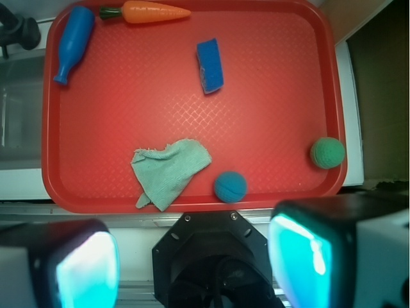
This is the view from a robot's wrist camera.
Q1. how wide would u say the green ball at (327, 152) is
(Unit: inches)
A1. Around 2 inches, I'd say.

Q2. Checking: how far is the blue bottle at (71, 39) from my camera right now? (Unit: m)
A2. 0.27 metres.

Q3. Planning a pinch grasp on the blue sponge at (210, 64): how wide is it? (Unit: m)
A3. I'd put it at 0.03 metres.

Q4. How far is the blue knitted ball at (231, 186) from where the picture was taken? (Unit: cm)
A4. 27 centimetres or so.

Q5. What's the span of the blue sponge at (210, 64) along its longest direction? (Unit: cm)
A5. It's 7 centimetres long.

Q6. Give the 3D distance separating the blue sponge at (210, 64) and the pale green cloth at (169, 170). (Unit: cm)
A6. ~15 centimetres

